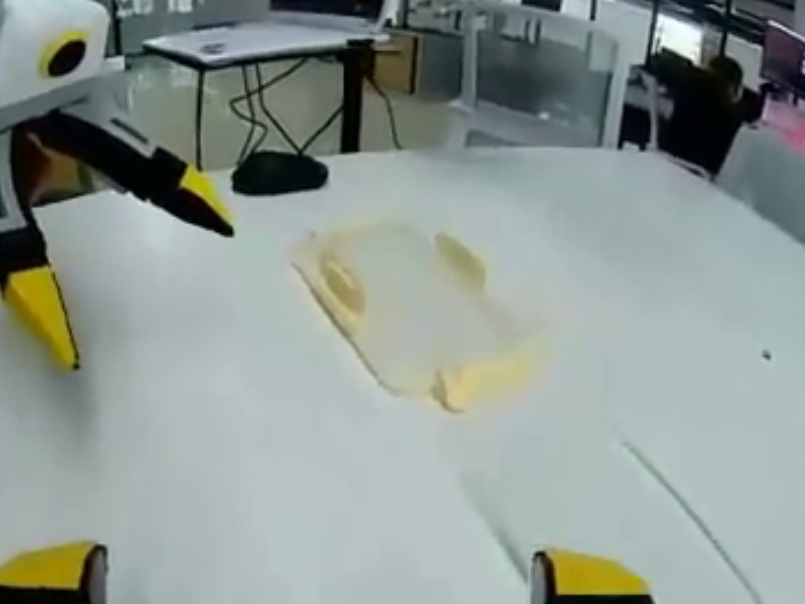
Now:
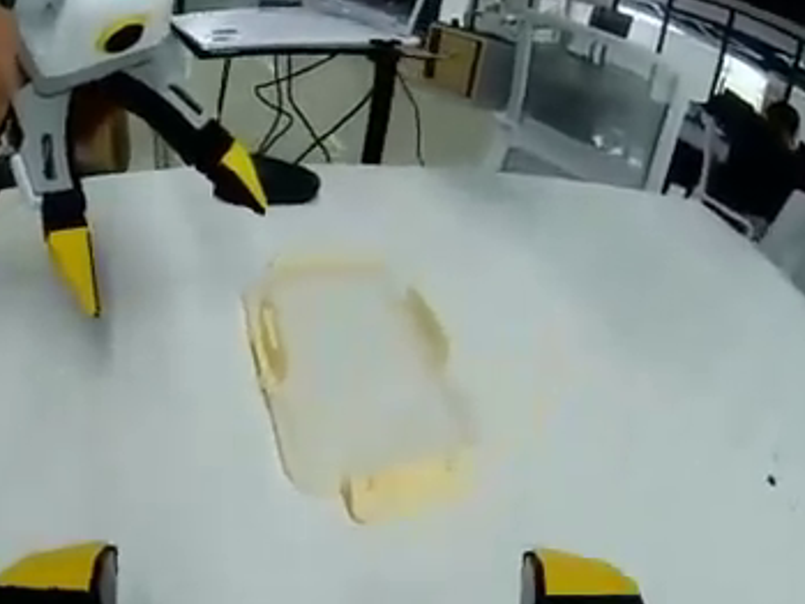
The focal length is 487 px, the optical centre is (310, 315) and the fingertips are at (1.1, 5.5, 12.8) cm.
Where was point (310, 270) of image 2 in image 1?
[350, 232]
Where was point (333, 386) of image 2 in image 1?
[399, 314]
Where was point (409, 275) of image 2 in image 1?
[435, 226]
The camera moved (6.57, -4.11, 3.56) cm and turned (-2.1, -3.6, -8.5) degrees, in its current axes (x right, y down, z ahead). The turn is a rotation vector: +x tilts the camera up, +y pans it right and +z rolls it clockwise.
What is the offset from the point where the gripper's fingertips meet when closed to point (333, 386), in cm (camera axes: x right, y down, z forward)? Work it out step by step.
In image 1: (399, 314)
Lens distortion: small
Without the rotation = (399, 314) rotated by (2.1, 3.6, 8.5) degrees = (431, 312)
Shift in x = 431 − 333 = 98 px
Pixels from centre = 431 − 310 = 121 px
Depth = (focal length × move right − pixels from centre × move ahead) / shift = (487 × 6.57 − 121 × 3.56) / 98 = (3199.59 − 430.76) / 98 = 2768.83 / 98 = 28.3 cm
Right of the camera = (x − centre x) × depth / focal length = (333 − 310) × 28.3 / 487 = 1.3 cm
Down from the camera = (y − centre y) × depth / focal length = (386 − 315) × 28.3 / 487 = 4.1 cm
From the fingertips = (right, down, depth) − fingertips = (1.3, 4.1, 28.3) − (1.1, 5.5, 12.8) = (0.2, -1.4, 15.5) cm
If I closed now, would that point be between the fingertips? no
